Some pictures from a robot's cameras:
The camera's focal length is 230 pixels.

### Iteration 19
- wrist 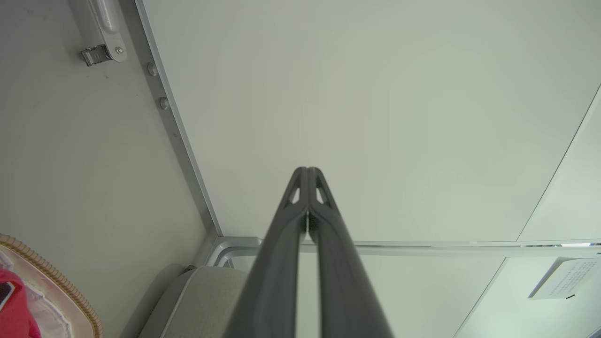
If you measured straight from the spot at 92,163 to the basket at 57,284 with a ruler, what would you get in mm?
281 millimeters.


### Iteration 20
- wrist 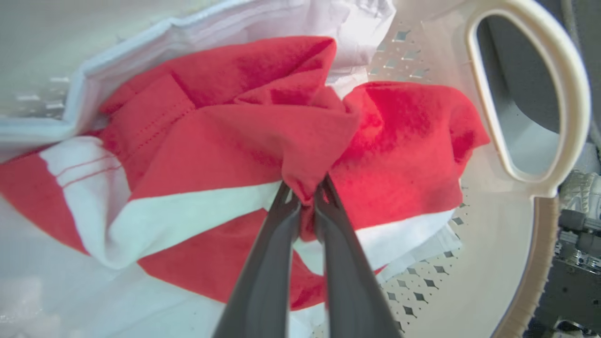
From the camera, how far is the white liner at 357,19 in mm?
131 millimeters.

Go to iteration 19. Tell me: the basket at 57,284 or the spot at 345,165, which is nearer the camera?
The basket at 57,284.

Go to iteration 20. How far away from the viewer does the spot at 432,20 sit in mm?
121 millimeters.

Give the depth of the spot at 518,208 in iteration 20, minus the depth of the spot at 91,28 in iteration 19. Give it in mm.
-332 millimeters.

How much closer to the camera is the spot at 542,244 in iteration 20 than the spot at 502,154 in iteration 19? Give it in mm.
484 millimeters.

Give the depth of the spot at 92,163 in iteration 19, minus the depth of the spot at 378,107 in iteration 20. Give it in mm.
366 millimeters.

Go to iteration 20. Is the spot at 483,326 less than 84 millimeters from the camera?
No.

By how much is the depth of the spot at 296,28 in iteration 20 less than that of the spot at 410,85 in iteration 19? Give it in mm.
427 millimeters.

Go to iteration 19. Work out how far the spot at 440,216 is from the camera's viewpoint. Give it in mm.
769 millimeters.

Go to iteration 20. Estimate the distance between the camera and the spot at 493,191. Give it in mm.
151 millimeters.

